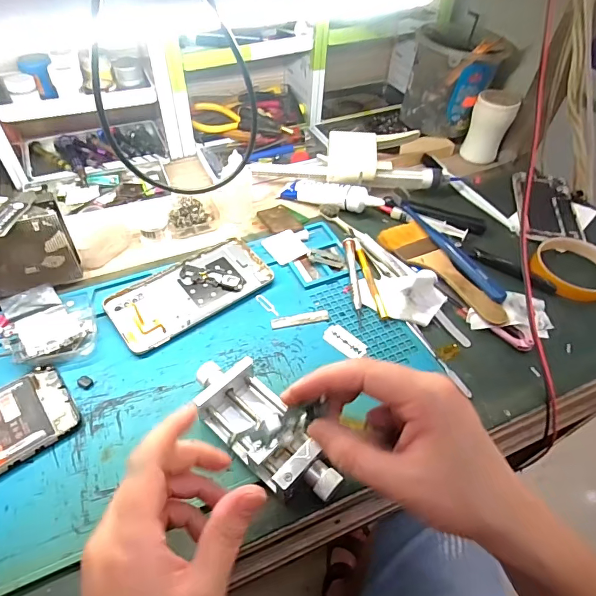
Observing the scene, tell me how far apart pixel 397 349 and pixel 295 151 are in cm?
35.2

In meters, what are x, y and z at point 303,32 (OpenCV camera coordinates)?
(0.006, -0.344, 0.555)

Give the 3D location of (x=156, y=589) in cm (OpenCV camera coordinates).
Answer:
(-6.6, 13.6, 18.5)

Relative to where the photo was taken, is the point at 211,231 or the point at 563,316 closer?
the point at 563,316

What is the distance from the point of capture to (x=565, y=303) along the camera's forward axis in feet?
1.456

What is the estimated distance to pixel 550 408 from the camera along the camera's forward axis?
0.360 meters

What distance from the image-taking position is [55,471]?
11.71 inches

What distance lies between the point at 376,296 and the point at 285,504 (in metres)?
0.219

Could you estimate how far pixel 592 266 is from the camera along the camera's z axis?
47.8cm

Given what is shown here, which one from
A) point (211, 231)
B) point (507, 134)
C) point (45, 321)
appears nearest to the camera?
point (45, 321)

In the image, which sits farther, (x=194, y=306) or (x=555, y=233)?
(x=555, y=233)

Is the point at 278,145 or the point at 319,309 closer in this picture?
the point at 319,309

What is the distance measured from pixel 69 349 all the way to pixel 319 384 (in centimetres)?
25.2

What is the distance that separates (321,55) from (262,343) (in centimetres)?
42.3

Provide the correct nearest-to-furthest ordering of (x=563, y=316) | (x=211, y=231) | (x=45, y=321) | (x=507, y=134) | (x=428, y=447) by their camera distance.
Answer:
(x=428, y=447), (x=45, y=321), (x=563, y=316), (x=211, y=231), (x=507, y=134)

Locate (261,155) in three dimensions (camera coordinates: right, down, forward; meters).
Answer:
(-0.054, -0.205, 0.603)

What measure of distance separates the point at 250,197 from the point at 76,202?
0.219 meters

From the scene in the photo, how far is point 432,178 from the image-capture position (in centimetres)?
53.3

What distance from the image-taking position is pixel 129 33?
523 millimetres

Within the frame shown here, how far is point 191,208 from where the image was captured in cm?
49.8

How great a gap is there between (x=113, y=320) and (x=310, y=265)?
8.29 inches

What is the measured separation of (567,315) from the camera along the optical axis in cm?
43.7

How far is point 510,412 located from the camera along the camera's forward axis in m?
0.354
